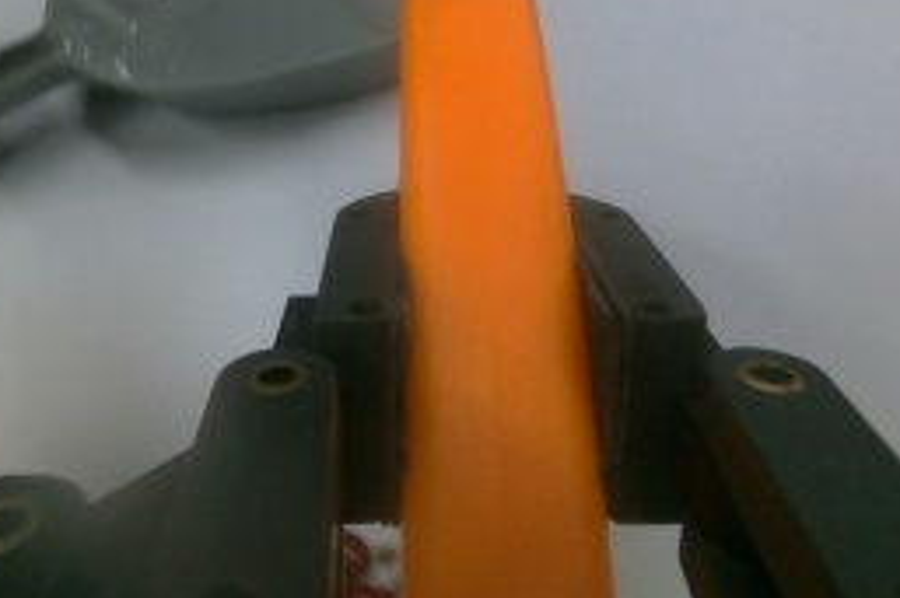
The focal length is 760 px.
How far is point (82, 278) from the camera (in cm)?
25.4
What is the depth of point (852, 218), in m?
0.21
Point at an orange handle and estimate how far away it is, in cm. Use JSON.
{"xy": [506, 505], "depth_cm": 7.3}
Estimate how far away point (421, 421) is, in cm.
7.9
